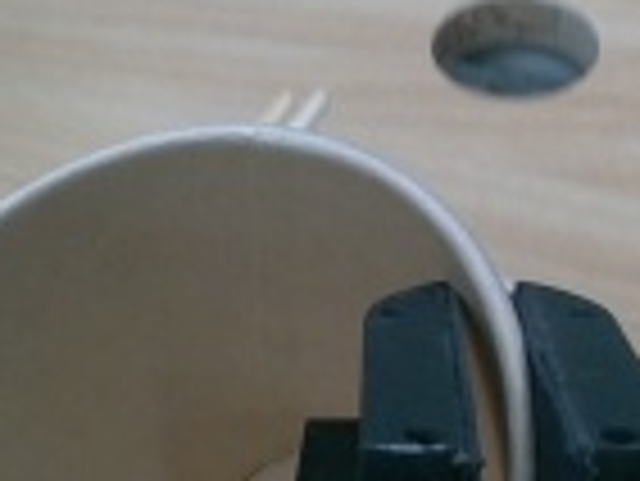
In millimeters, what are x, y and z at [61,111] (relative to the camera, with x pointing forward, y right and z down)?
(303, -76, -38)

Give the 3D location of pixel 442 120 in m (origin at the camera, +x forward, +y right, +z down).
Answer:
(0.281, 0.035, -0.034)

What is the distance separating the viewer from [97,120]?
299mm

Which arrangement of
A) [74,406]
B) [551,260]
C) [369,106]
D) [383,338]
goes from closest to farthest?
[383,338]
[74,406]
[551,260]
[369,106]

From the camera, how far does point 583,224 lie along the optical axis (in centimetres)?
24.9

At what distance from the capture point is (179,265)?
165 millimetres

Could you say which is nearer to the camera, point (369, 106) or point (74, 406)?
point (74, 406)

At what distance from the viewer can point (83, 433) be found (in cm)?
16.9

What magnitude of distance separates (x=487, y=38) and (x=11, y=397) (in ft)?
0.694

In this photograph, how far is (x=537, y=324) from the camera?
0.318ft

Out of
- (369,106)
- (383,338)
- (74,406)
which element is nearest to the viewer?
(383,338)

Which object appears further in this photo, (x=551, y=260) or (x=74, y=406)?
(x=551, y=260)

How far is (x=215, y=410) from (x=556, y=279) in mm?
97

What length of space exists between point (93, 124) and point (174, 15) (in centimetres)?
5.5

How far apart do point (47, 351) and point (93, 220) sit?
2.5cm

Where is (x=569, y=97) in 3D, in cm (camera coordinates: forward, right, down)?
(28.2, 7.2, -4.1)

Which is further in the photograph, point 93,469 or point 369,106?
point 369,106

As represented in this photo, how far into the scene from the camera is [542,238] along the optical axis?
0.812ft

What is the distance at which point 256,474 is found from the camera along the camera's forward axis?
193mm

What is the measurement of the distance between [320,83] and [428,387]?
0.223 metres

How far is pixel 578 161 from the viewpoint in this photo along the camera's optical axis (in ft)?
0.869

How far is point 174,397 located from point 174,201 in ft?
0.136

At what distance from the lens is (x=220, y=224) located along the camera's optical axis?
0.523 ft
